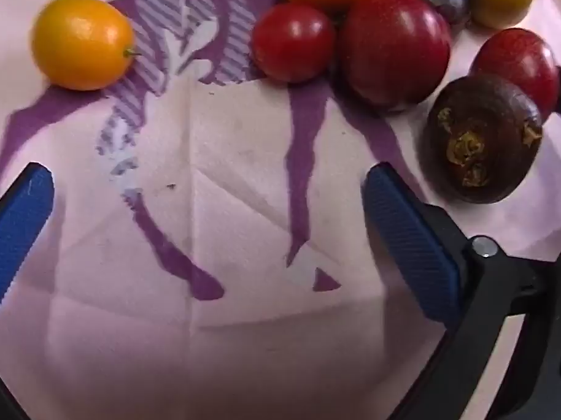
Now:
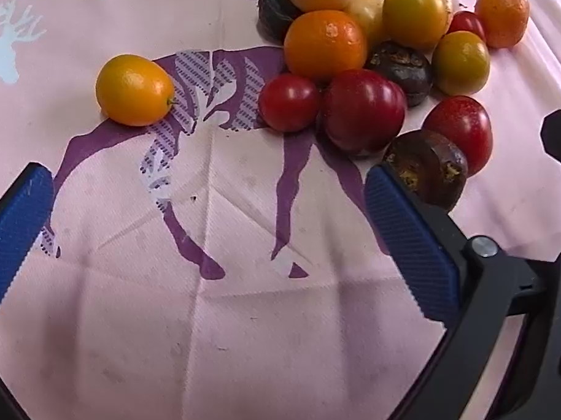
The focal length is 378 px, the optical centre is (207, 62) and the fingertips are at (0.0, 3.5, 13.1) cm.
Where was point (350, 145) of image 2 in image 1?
[383, 96]
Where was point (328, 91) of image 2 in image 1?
[346, 23]
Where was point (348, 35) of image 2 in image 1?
out of view
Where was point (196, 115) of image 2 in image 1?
[167, 67]
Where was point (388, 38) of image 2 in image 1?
out of view
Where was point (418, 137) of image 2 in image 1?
[482, 84]
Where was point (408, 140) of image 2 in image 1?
[469, 89]
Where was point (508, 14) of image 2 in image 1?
out of view
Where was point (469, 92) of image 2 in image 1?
[517, 23]
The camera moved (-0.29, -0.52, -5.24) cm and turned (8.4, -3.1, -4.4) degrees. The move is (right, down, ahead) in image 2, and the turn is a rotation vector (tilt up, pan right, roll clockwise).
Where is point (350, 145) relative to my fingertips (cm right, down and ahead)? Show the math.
Match in image 1: (383, 96)
Lens distortion: noticeable, but triangulation still works here
Corrected for the turn = (383, 96) rotated by (-8.4, 3.1, 4.4) degrees = (408, 170)
Disparity in x = 408 − 350 = 58 px
Pixels from centre = 408 − 207 = 201 px
Depth = (focal length × move right − pixels from centre × move ahead) / disparity = (378 × (-0.29) − 201 × (-5.24)) / 58 = (-109.62 − (-1053.24)) / 58 = 943.62 / 58 = 16.3 cm
Right of the camera ≈ 6.6 cm
Down from the camera ≈ 3.8 cm
Offset = (right, down, depth) − fingertips = (6.6, 3.8, 16.3) − (0.0, 3.5, 13.1) = (6.6, 0.3, 3.2) cm
Is that point where the fingertips would close? no
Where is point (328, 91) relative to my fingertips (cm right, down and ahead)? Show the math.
Match in image 1: (346, 23)
Lens distortion: small
Corrected for the turn = (346, 23) rotated by (-8.4, 3.1, 4.4) degrees = (370, 90)
Disparity in x = 370 − 328 = 42 px
Pixels from centre = 370 − 207 = 163 px
Depth = (focal length × move right − pixels from centre × move ahead) / disparity = (378 × (-0.29) − 163 × (-5.24)) / 42 = (-109.62 − (-854.12)) / 42 = 744.5 / 42 = 17.7 cm
Right of the camera ≈ 5.9 cm
Down from the camera ≈ 1.4 cm
Offset = (right, down, depth) − fingertips = (5.9, 1.4, 17.7) − (0.0, 3.5, 13.1) = (5.9, -2.1, 4.6) cm
Is that point where the fingertips would close? no
